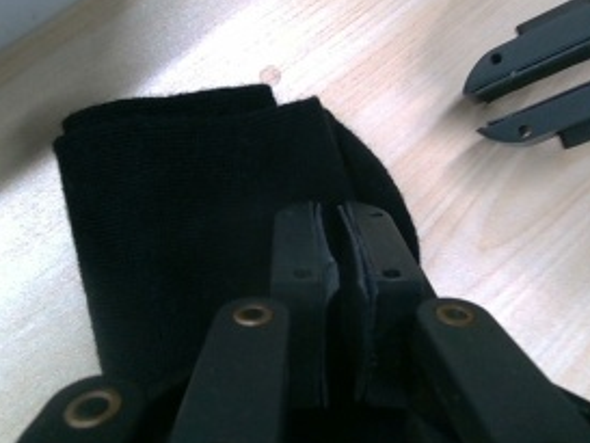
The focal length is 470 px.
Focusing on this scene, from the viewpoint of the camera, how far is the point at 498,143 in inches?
5.98

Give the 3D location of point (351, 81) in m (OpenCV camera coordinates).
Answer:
(0.017, -0.042, 0.140)

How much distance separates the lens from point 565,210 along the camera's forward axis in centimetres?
15.6

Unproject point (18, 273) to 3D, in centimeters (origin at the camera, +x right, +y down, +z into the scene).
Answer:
(-6.8, 1.3, 11.2)

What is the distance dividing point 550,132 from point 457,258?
0.044 m

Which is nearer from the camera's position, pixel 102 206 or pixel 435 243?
pixel 102 206

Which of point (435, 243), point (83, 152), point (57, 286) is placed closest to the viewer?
point (83, 152)

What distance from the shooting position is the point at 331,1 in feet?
0.463

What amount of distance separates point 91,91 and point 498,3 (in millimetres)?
133

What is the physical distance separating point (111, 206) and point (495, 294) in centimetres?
11.5

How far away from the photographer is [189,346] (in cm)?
9.7

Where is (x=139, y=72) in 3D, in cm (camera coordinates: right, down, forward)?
(-4.2, -4.0, 12.4)

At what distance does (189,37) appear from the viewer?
0.129 metres

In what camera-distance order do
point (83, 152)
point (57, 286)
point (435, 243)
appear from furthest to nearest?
1. point (435, 243)
2. point (57, 286)
3. point (83, 152)

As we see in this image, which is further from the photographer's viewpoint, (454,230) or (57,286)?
(454,230)

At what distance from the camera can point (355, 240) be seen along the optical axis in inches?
3.53

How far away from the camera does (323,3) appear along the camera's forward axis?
140mm

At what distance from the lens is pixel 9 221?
11.3 centimetres

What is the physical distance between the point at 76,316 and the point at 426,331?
82 millimetres

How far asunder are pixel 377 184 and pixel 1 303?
0.315 ft

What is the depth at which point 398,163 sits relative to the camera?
0.466 ft

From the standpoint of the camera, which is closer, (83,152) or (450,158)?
(83,152)

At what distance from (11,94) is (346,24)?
95 mm
